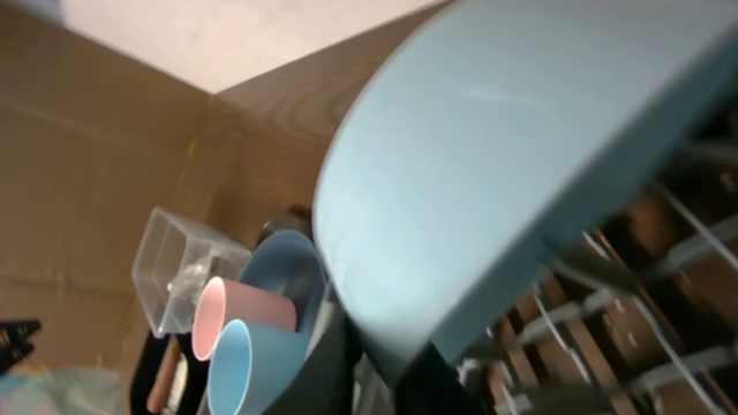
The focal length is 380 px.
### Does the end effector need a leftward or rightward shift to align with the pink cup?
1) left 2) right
1)

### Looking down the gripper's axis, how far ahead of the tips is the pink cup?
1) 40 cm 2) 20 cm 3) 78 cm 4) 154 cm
2)

